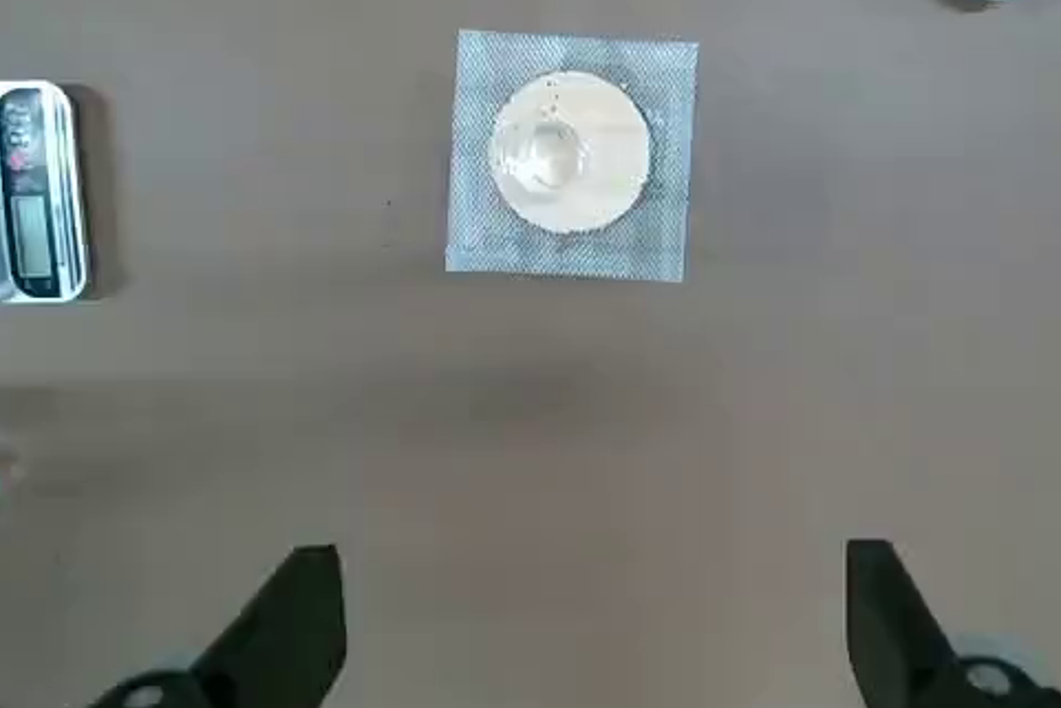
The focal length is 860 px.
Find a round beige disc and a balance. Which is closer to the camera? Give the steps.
Round beige disc: at (570, 146), depth ≈ 43.8 cm
Balance: at (12, 199), depth ≈ 56.7 cm
Compare the depths: 43.8 < 56.7
Closer to the camera: round beige disc
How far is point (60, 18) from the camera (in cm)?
57.5
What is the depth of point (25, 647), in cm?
62.7
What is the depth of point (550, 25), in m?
0.563
